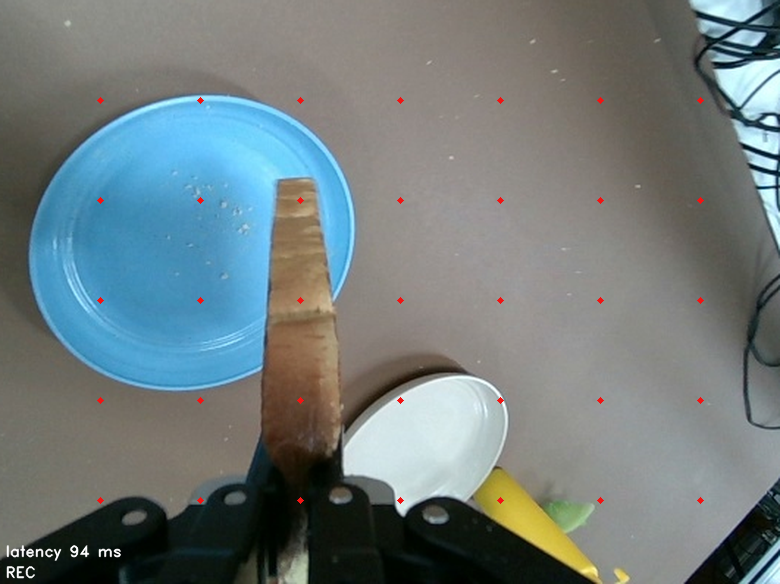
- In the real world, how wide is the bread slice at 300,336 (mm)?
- 17 millimeters
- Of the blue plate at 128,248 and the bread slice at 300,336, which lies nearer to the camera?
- the bread slice
